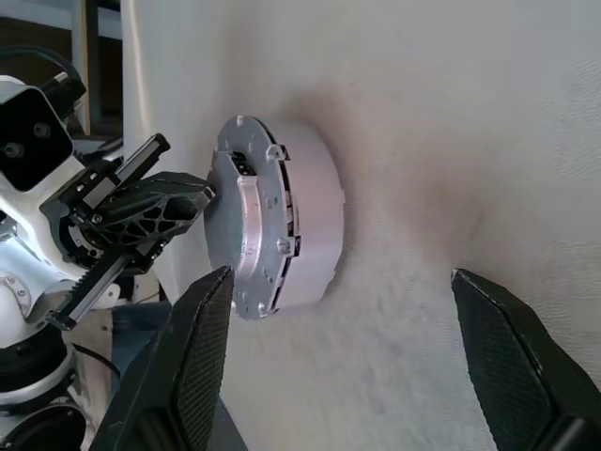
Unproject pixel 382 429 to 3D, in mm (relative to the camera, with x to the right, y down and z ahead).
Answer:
(32, 75, 136)

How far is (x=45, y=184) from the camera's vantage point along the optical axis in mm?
181

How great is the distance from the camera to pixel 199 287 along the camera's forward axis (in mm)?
90

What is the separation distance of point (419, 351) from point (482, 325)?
41 mm

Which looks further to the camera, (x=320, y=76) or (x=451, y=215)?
(x=320, y=76)

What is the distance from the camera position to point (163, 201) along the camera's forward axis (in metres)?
0.155

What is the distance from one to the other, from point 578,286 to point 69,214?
0.190m

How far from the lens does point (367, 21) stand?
0.421 ft

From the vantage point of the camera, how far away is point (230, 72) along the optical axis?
223mm

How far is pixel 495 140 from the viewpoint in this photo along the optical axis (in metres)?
0.092

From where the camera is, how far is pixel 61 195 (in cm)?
17.0

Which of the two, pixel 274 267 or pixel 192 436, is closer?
pixel 192 436

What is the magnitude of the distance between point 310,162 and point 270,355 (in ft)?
0.392

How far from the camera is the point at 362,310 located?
0.460 feet

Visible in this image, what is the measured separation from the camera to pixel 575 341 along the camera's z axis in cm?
8.4

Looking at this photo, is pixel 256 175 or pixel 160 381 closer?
pixel 160 381

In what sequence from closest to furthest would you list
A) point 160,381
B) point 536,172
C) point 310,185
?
point 160,381 < point 536,172 < point 310,185

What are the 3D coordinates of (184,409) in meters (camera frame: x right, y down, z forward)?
(-0.019, 0.031, 0.061)

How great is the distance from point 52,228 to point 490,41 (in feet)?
0.631

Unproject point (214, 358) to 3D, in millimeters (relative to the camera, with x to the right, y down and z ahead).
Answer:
(-17, 28, 79)

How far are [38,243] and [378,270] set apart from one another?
0.535 ft

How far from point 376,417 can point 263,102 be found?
153 mm

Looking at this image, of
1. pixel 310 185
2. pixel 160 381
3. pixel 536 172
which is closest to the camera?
pixel 160 381
